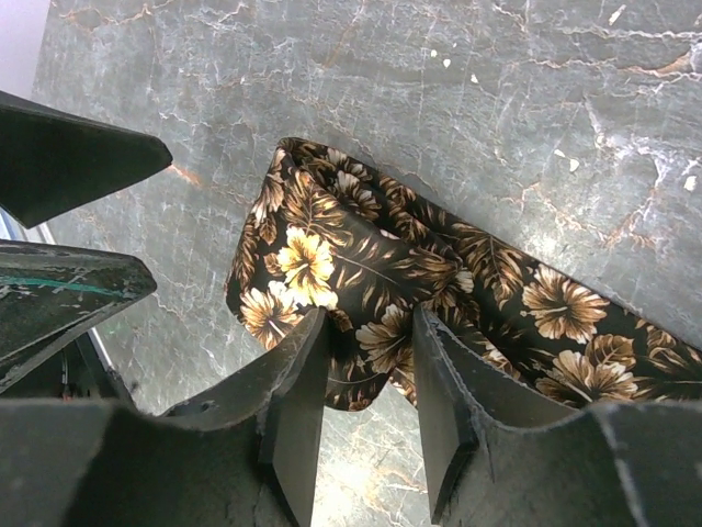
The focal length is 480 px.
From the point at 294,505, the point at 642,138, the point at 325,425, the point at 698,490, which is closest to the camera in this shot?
the point at 698,490

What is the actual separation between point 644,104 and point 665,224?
3.4 cm

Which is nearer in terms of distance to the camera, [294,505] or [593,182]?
[294,505]

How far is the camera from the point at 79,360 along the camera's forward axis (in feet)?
1.21

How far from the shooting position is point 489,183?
0.525 ft

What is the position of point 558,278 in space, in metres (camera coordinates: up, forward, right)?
(-0.005, 0.143, 0.064)

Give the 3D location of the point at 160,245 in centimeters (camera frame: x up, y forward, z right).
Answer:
(1.1, 30.6, -12.0)

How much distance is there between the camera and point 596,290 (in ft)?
0.45

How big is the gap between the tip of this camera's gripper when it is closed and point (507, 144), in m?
0.07

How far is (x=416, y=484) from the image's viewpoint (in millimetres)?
183

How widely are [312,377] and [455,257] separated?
0.07m

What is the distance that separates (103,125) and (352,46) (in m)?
0.11

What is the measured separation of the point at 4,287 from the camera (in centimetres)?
13.4

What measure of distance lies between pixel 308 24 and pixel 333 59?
0.082ft

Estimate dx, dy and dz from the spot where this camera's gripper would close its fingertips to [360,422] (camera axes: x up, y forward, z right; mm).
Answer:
(-50, 51, -2)

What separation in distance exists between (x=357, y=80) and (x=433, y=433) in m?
0.15

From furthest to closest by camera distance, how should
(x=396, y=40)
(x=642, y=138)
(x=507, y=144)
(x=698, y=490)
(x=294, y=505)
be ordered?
1. (x=396, y=40)
2. (x=507, y=144)
3. (x=642, y=138)
4. (x=294, y=505)
5. (x=698, y=490)

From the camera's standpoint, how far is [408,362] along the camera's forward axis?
15.8 centimetres

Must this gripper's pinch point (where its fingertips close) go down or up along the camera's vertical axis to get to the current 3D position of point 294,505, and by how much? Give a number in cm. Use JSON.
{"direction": "down", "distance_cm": 2.6}

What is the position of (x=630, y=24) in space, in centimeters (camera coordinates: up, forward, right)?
(6.8, 13.1, 8.0)

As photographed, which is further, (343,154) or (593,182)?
(343,154)

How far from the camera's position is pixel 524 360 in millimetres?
146

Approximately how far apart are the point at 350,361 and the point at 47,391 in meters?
0.32

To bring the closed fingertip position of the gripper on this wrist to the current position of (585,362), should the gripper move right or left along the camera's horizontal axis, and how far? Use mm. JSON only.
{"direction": "right", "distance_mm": 63}

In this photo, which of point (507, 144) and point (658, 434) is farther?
point (507, 144)

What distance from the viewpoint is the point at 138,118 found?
0.32m

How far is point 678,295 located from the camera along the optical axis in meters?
0.12
